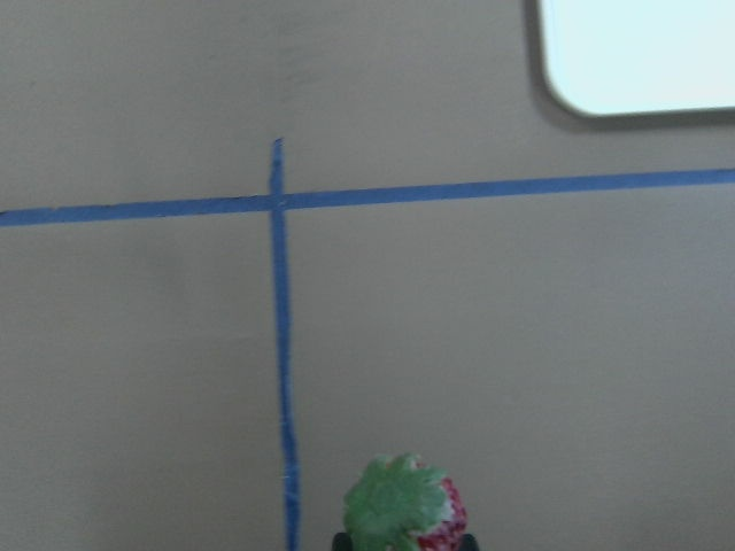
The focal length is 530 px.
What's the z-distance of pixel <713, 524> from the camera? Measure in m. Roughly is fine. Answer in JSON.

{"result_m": 0.37}

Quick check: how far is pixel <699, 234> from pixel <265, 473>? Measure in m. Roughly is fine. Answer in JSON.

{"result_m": 0.34}

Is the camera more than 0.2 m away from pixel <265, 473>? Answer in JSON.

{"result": true}

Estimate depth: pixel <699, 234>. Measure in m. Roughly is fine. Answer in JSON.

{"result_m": 0.37}

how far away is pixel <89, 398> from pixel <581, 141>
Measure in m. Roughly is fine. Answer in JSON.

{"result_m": 0.37}

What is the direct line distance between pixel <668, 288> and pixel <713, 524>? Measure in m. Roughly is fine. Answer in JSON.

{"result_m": 0.17}

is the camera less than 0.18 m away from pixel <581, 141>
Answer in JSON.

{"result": false}

